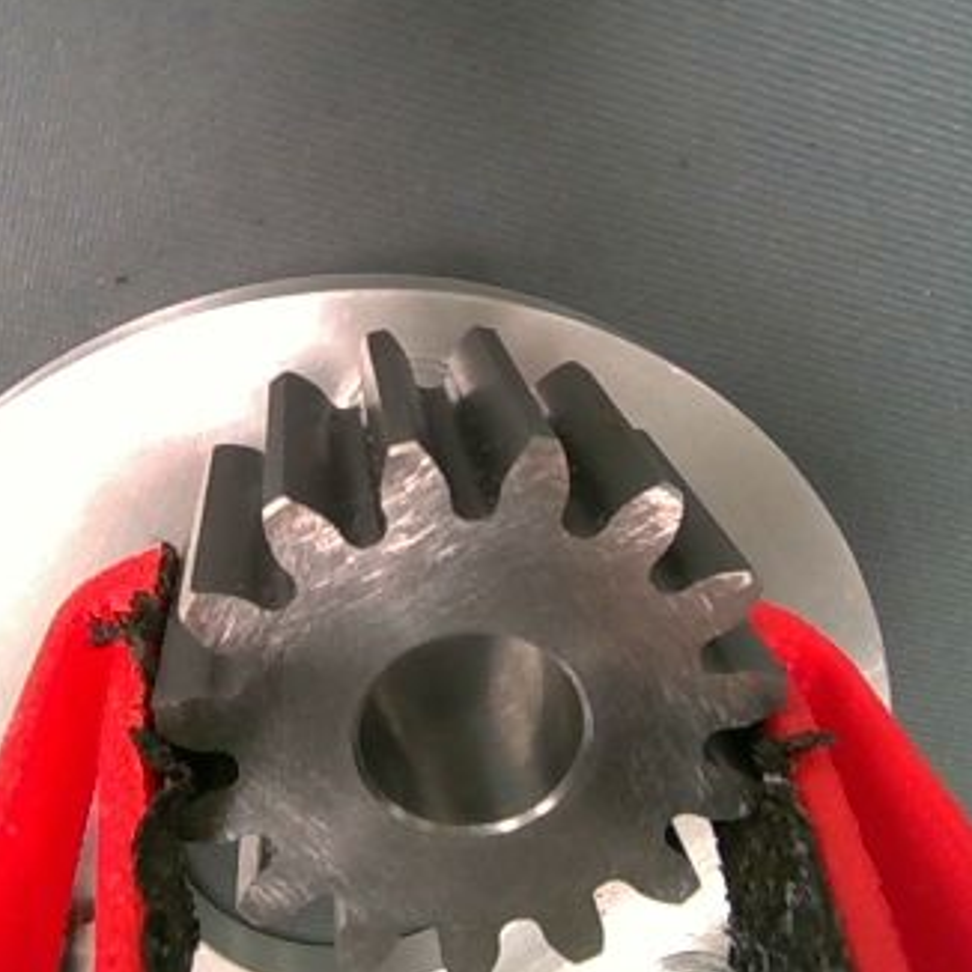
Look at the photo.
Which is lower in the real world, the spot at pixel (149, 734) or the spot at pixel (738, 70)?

The spot at pixel (738, 70)

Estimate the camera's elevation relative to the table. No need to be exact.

5 in

